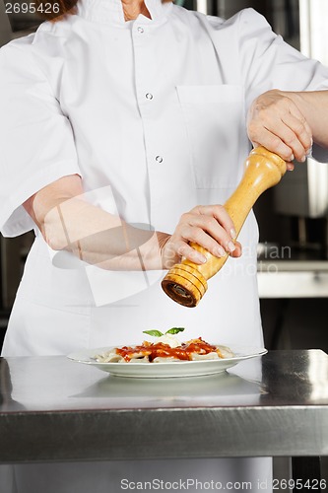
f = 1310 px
What is the longest measurement of the chef jacket pocket, in m? Leave out the unit.
Answer:
0.17
How long is the white plate, as best you can tell, in m? Leave out the unit.
Answer:
0.25
For my lab report, what is the width of the chef jacket pocket, in m? Leave out the unit.
Answer:
0.10
